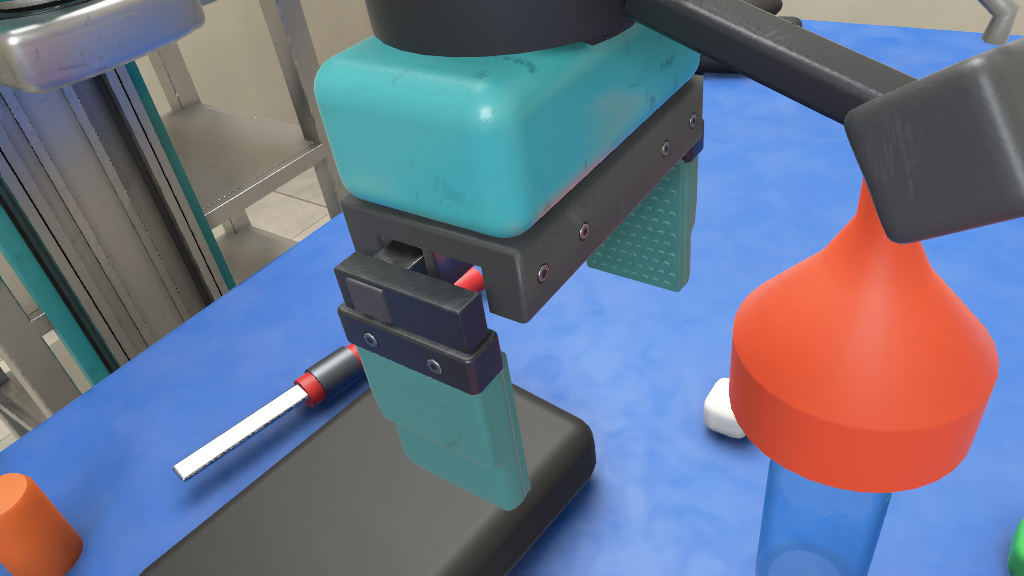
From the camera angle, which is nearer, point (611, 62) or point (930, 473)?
point (611, 62)

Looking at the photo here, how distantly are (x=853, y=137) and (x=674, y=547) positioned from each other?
1.022 feet

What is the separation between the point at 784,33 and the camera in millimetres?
128

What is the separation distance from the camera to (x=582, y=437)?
39.7 cm

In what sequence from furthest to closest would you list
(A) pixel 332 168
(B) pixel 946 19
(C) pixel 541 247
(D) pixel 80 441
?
1. (B) pixel 946 19
2. (A) pixel 332 168
3. (D) pixel 80 441
4. (C) pixel 541 247

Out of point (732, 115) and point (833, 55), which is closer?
point (833, 55)

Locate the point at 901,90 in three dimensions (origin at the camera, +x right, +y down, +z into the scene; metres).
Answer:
(0.059, -0.030, 0.111)

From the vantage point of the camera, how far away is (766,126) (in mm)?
734

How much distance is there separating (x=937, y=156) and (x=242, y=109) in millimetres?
2576

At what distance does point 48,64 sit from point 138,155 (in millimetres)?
300

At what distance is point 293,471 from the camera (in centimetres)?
39.9

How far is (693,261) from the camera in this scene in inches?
22.63

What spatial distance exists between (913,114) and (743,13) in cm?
3.8

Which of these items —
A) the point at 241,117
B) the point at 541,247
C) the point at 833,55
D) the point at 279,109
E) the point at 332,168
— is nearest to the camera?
the point at 833,55

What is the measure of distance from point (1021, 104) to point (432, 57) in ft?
0.329

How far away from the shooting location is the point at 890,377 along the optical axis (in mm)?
229

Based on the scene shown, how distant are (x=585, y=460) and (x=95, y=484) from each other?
0.318 meters

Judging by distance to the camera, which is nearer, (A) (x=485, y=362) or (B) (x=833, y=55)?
(B) (x=833, y=55)

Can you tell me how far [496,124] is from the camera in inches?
5.28

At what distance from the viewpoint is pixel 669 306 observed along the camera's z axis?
0.536m

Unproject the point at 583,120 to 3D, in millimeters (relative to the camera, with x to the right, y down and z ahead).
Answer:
(15, -36, 155)

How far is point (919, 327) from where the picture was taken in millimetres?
229

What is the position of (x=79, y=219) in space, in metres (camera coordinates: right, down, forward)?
(-0.491, -0.078, 0.831)
